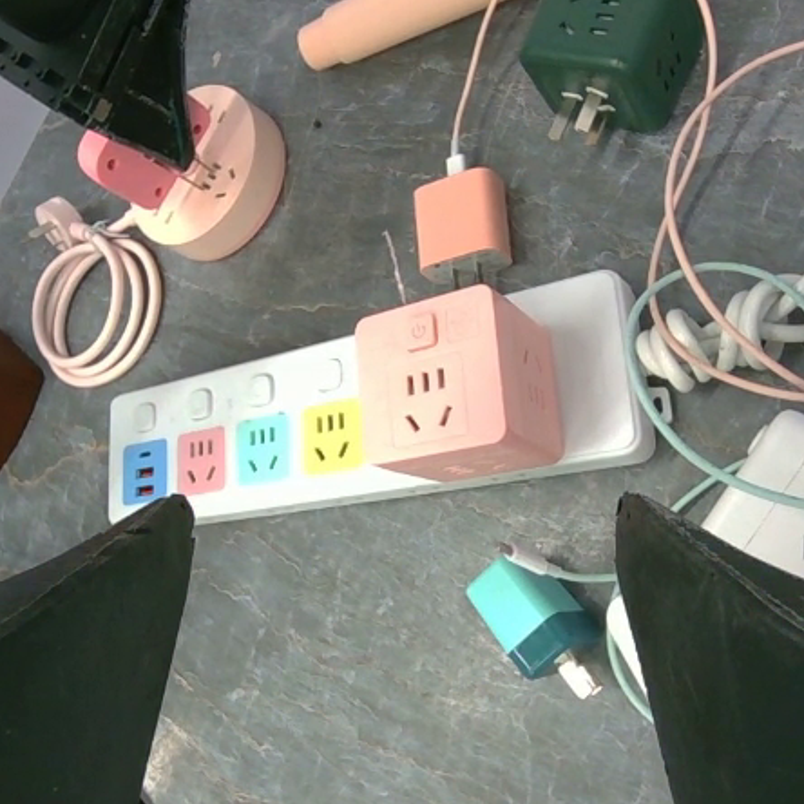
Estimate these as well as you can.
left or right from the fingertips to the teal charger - Right
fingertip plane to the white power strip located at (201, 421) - 0.184 m
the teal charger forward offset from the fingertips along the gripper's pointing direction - 0.050 m
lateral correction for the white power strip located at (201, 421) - Left
